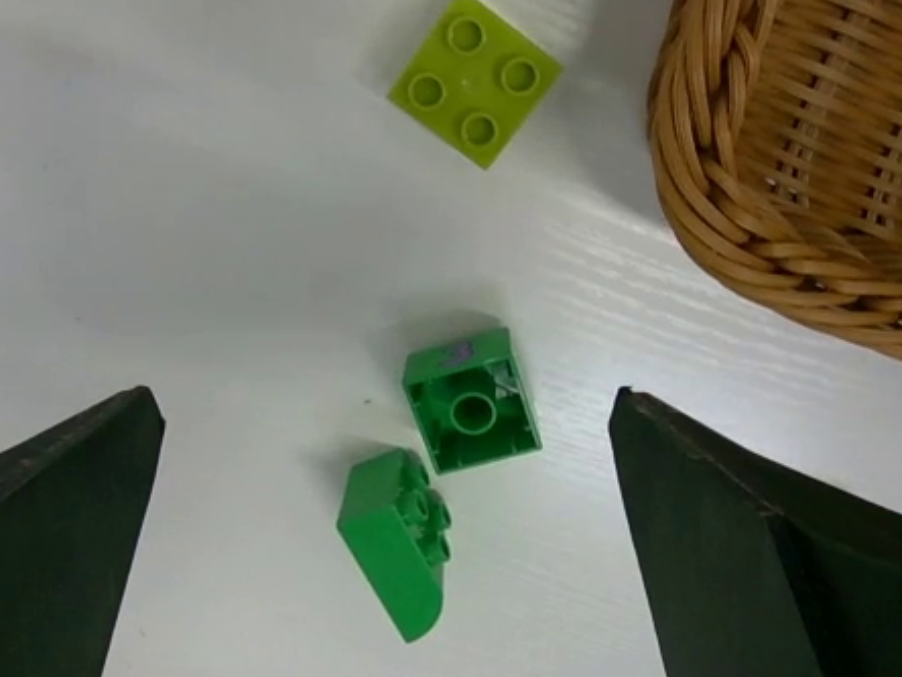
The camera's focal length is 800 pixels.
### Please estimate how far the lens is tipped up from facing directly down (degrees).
23

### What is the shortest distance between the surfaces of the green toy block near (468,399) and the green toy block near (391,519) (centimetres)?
0.9

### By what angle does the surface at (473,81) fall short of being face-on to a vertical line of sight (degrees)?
4

